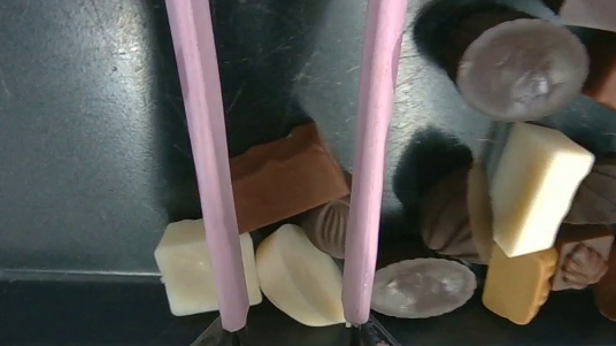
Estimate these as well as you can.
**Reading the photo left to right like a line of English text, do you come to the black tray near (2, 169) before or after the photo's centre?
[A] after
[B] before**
[B]

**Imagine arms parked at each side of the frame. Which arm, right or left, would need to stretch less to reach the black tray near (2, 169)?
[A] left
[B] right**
[A]

